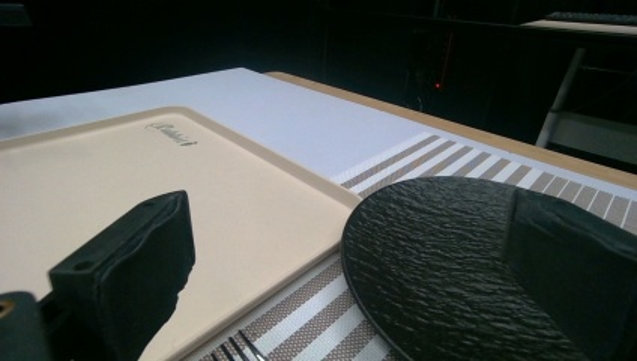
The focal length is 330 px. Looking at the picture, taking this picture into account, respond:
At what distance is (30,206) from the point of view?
281mm

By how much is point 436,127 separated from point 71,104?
1.875 ft

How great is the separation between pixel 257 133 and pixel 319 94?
0.660ft

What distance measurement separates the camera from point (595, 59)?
4.258 feet

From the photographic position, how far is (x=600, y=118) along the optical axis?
1325mm

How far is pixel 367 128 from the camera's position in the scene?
0.464 meters

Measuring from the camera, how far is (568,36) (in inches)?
35.80

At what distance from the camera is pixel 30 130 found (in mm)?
427

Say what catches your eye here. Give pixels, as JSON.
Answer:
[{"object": "fork", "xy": [238, 349]}]

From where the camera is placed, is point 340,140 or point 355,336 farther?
point 340,140

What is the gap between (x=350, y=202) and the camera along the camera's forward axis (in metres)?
0.289

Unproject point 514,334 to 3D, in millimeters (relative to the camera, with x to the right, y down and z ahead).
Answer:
(109, 86, 180)

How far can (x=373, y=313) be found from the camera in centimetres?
17.7

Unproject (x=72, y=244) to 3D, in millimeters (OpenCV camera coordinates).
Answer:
(-184, 48, 244)

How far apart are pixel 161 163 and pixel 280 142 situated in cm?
14.1

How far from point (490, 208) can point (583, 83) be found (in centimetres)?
149.5

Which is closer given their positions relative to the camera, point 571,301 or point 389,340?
point 571,301
